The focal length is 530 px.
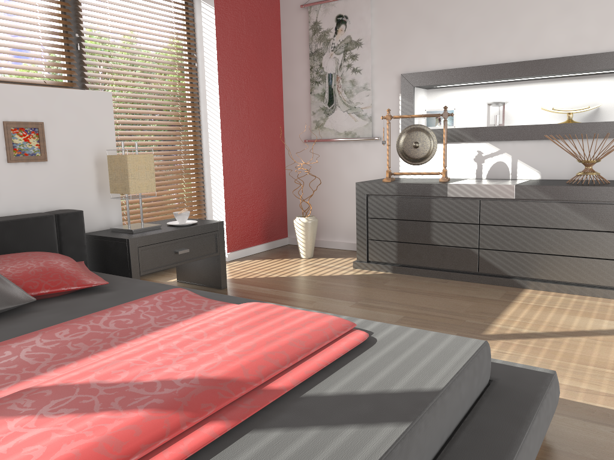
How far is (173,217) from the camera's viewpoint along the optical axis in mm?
3859

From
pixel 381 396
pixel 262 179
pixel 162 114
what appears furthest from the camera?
pixel 262 179

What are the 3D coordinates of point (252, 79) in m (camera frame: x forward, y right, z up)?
(4.22, -0.44, 1.19)

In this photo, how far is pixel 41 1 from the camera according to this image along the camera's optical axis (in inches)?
119

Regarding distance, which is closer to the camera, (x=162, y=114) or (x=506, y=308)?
(x=506, y=308)

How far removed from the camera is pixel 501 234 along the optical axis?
10.4 feet

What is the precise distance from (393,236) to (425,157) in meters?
0.59

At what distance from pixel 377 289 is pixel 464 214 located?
2.35ft

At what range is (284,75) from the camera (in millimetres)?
4532

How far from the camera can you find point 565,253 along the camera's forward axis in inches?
117

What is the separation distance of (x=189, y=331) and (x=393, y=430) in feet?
2.21

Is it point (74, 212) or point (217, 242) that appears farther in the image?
point (217, 242)

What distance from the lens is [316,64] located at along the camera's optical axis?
432 cm

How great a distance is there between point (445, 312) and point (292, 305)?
32.0 inches

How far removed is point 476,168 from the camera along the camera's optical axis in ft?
12.3

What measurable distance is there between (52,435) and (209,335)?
0.53 meters

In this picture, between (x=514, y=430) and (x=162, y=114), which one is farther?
(x=162, y=114)

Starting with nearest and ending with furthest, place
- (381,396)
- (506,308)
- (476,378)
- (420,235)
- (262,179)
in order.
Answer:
1. (381,396)
2. (476,378)
3. (506,308)
4. (420,235)
5. (262,179)

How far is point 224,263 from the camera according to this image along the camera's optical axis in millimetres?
3290

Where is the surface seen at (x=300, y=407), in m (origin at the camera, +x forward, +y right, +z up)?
(1.14, -0.01, -0.38)

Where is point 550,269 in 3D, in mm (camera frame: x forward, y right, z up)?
(3042, 1391, -225)

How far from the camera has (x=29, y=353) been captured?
140 centimetres

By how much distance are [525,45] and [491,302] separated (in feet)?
5.72
